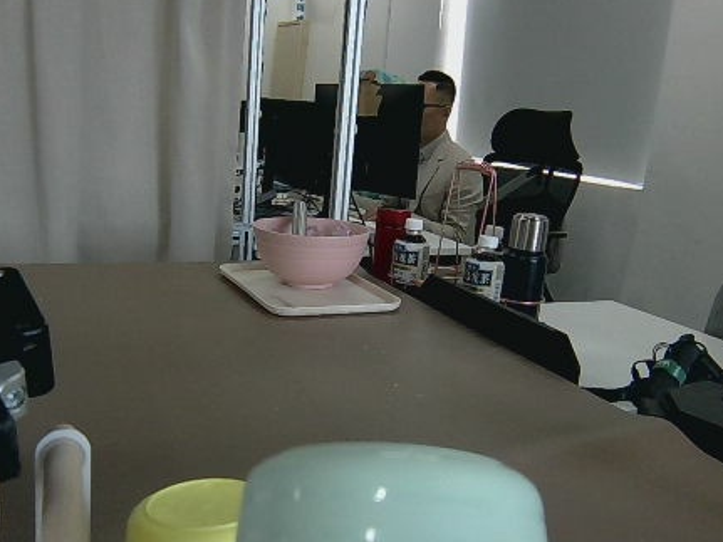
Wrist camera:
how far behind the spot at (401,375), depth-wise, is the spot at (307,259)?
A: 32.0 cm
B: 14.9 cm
A: 32.0 cm
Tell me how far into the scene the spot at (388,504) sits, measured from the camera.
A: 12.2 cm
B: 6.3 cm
A: 12.2 cm
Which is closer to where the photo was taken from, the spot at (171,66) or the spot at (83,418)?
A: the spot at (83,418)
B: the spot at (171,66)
A: the spot at (83,418)
